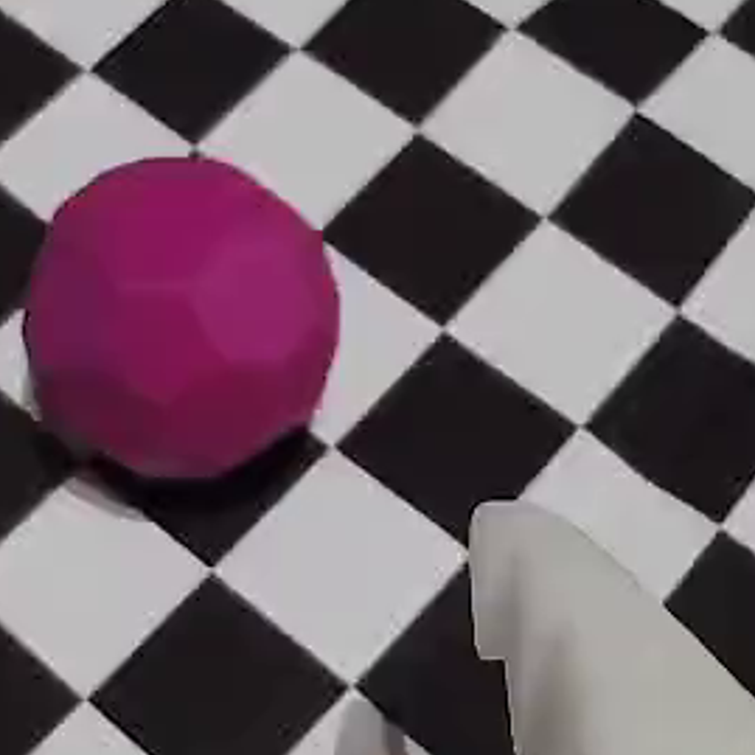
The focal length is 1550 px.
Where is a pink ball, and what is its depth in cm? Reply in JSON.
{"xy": [181, 296], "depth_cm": 14.9}
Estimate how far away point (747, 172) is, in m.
0.19
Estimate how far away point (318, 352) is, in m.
0.16
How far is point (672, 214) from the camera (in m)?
0.19
